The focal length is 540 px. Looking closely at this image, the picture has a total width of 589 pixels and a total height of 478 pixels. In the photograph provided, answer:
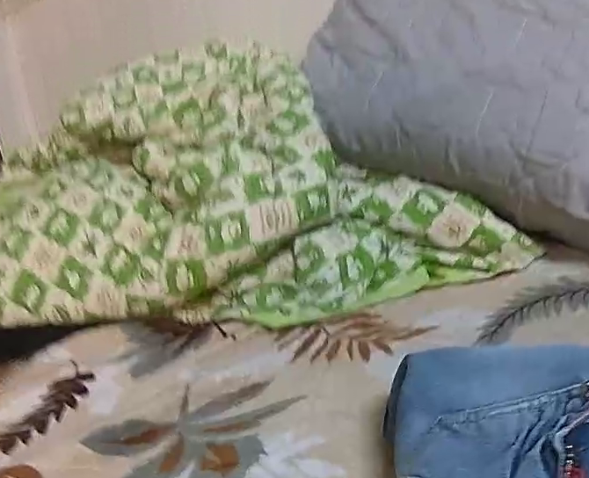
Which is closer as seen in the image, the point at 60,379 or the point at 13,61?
the point at 60,379

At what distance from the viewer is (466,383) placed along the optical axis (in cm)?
30.1

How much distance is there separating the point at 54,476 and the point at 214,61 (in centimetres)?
57.8

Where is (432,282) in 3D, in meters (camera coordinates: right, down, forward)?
(0.145, 0.045, 0.552)

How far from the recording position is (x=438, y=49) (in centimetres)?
60.9

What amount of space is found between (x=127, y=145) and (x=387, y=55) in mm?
341

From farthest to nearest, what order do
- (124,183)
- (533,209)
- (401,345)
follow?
(124,183)
(533,209)
(401,345)

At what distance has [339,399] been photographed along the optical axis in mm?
407

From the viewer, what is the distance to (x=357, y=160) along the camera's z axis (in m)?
0.636

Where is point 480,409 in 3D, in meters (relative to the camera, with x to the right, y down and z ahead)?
(0.106, 0.097, 0.285)

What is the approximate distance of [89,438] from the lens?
1.327ft

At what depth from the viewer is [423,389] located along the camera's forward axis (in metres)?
0.307

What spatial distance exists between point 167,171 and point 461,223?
13.36 inches

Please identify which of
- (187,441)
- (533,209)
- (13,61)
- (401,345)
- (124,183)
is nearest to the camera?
(187,441)

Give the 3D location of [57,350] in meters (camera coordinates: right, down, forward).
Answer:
(-0.269, 0.108, 0.555)

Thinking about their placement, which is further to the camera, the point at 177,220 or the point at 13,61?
the point at 13,61

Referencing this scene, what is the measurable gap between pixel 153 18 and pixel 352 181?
62.6cm

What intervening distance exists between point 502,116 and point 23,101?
1.042 m

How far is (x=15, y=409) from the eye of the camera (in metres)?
0.476

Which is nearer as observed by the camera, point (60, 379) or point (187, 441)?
point (187, 441)

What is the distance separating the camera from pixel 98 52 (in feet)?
3.394

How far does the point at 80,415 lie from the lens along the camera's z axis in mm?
451

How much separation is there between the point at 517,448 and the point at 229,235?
348 mm
